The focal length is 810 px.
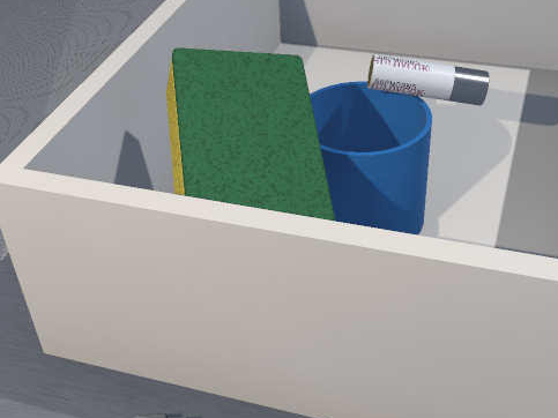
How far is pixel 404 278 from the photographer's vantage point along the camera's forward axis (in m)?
0.33

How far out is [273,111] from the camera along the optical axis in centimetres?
43.5

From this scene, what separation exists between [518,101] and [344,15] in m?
0.17

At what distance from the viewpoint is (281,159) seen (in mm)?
417

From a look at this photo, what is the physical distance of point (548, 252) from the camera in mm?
494

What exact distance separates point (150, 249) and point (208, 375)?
0.08 metres

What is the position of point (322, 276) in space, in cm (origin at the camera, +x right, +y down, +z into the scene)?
(1.9, 2.9, 34.6)

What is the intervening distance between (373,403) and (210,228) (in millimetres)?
119

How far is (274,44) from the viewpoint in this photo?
0.71 meters

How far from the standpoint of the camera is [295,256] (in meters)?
0.34

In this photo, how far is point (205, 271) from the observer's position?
1.209 feet

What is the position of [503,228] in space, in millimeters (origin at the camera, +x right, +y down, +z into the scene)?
(142, 12, 514)

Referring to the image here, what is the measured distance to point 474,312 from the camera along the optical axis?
1.085 ft

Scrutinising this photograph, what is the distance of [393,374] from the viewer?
1.213ft

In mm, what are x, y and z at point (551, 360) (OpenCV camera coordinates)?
(112, 63, 333)

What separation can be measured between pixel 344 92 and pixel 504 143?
0.14 meters
